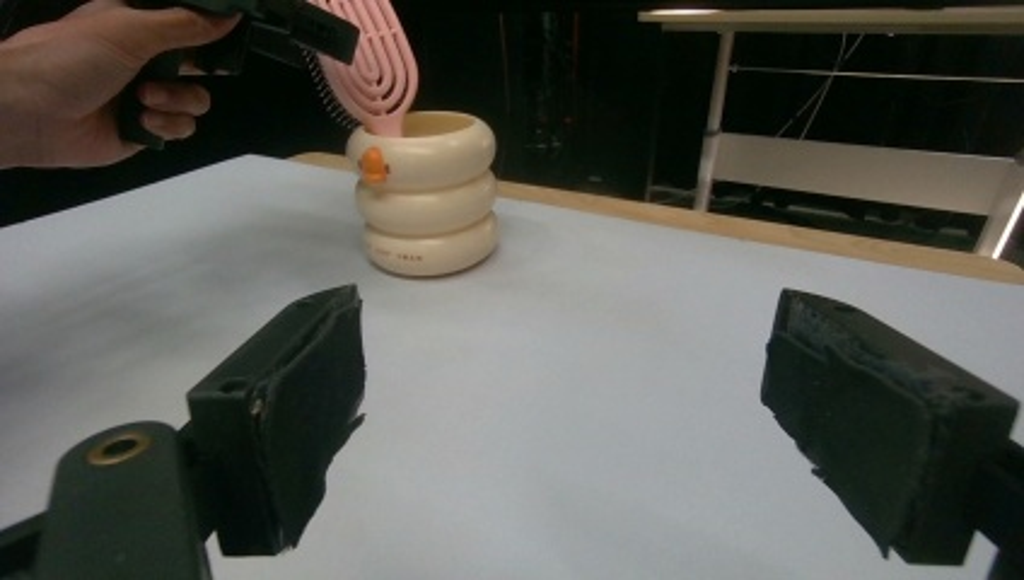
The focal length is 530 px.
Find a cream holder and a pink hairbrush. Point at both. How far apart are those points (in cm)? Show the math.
Cream holder: pixel (428, 187), depth ≈ 33.9 cm
Pink hairbrush: pixel (375, 83), depth ≈ 33.7 cm
Difference in the image plane ≈ 7.5 cm
Depth difference = 33.9 - 33.7 = 0.2 cm
Distance = √(difference in the image plane² + depth difference²) = √(7.5² + 0.2²) = 7.5 cm
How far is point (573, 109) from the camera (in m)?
2.028
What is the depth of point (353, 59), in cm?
31.2
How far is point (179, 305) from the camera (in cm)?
35.1
